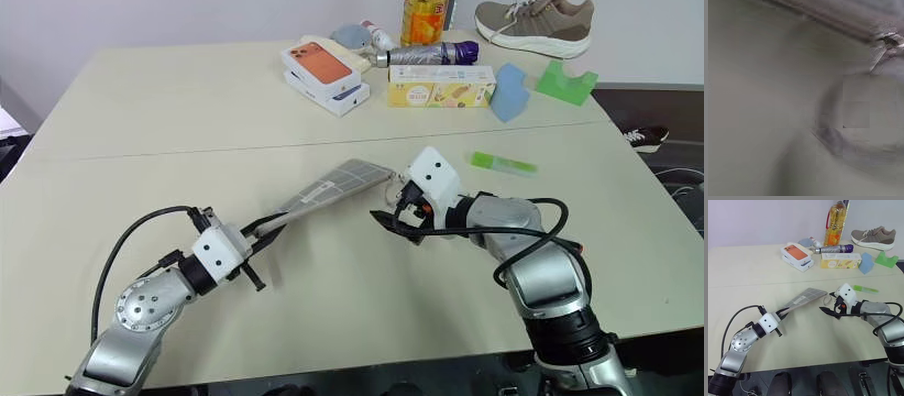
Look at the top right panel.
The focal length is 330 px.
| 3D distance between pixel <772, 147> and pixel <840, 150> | 3 cm |
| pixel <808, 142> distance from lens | 14 cm |
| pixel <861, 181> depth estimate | 14 cm |
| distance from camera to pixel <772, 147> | 14 cm |
